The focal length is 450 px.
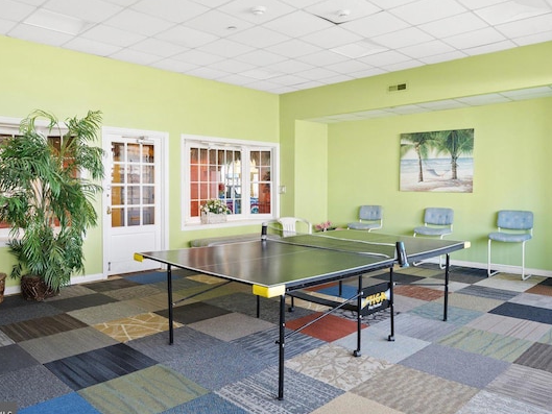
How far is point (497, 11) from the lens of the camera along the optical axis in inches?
179

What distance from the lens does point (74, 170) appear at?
5604mm

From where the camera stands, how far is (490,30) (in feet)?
16.5

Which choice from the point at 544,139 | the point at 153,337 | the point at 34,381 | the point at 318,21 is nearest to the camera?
the point at 34,381

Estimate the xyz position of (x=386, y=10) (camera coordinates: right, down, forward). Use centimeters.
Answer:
(110, -195, 449)

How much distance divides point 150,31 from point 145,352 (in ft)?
11.5

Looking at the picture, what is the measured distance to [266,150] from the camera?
28.0ft

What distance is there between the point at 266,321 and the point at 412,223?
13.7 feet

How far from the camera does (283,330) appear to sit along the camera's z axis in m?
2.81

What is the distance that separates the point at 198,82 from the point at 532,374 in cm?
596

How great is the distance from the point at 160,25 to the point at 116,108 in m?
1.80

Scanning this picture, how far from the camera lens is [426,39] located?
5304mm

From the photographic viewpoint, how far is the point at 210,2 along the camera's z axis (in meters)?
4.31

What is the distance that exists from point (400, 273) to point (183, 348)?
13.1 feet

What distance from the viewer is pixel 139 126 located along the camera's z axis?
6544 mm

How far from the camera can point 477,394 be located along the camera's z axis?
2896 millimetres

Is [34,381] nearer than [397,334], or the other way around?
[34,381]

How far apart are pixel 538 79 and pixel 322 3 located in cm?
301

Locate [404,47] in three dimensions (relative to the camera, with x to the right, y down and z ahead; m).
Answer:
(1.59, -1.98, 5.61)

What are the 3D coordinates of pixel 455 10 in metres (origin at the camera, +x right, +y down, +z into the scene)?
(1.78, -1.95, 4.48)

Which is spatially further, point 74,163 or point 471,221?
point 471,221

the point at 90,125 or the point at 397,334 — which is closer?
the point at 397,334

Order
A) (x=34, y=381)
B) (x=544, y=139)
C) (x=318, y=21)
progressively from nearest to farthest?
(x=34, y=381), (x=318, y=21), (x=544, y=139)
